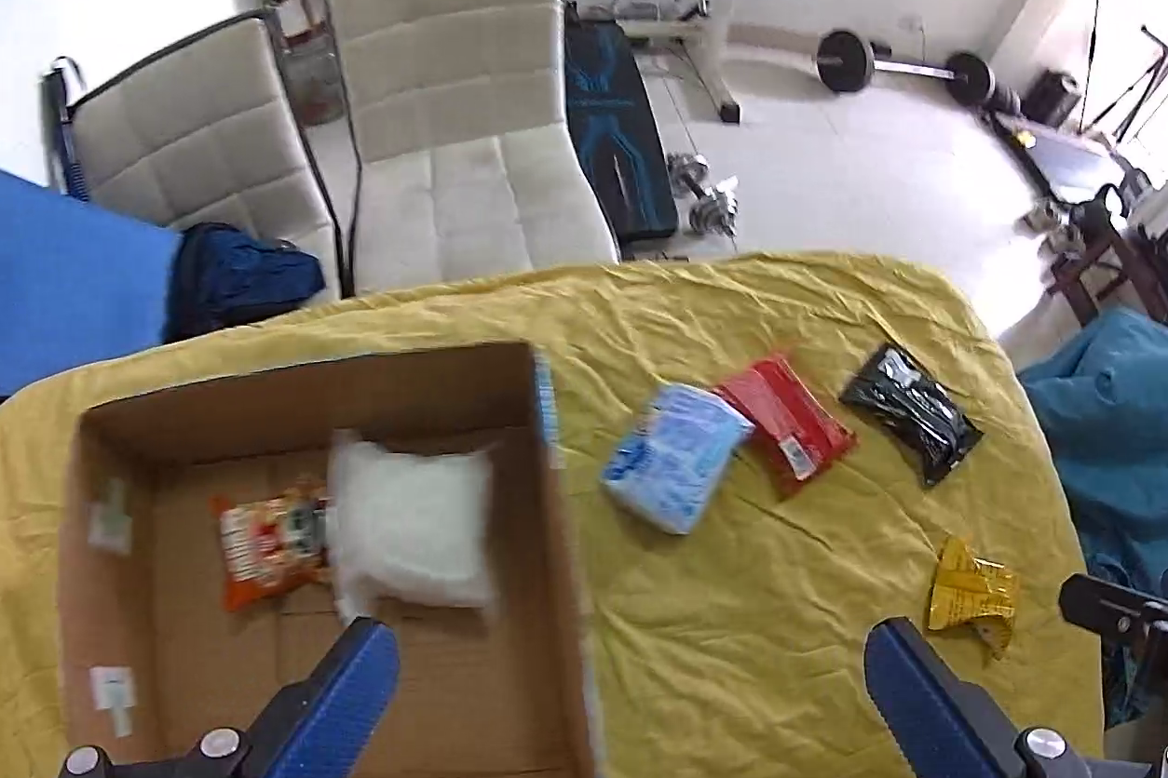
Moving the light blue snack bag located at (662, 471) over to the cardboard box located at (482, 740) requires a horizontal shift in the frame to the left.
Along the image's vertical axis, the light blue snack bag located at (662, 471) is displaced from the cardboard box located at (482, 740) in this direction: up.
